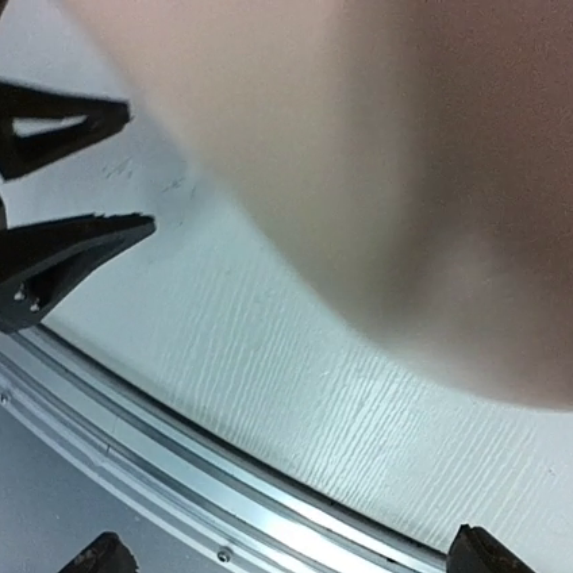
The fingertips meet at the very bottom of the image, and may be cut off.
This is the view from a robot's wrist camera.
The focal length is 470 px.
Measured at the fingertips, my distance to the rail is 0.242 metres.
